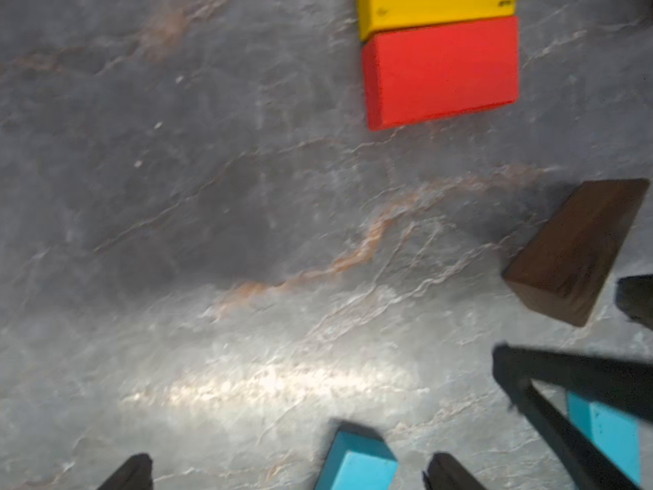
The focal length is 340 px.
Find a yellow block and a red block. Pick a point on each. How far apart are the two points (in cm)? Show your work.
Yellow block: pixel (395, 5), depth: about 12.5 cm
Red block: pixel (438, 71), depth: about 13.1 cm
Gap in the image plane: about 2.7 cm
Depth gap = 13.1 - 12.5 = 0.6 cm
Straight-line distance = sqrt(gap in the image plane^2 + depth gap^2) = sqrt(2.7^2 + 0.6^2) = 2.8 cm
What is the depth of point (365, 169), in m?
0.149
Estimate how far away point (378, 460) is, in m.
0.164
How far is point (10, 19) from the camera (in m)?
0.119
